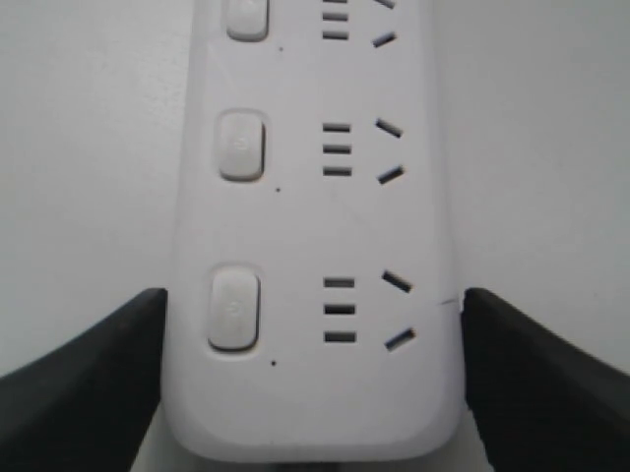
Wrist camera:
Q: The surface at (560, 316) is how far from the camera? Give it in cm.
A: 14.6 centimetres
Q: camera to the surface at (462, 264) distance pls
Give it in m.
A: 0.148 metres
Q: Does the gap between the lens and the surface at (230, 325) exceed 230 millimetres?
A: No
